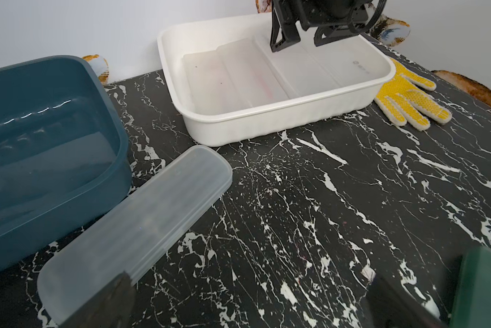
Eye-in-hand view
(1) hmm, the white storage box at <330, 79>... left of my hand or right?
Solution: right
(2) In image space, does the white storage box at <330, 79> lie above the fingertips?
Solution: yes
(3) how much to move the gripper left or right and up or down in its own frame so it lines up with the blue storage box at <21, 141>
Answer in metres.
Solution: left 0.324 meters, down 0.056 meters
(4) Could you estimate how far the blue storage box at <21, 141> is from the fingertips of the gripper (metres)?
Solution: 0.409 meters
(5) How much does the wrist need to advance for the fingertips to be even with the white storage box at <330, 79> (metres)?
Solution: 0.341 meters
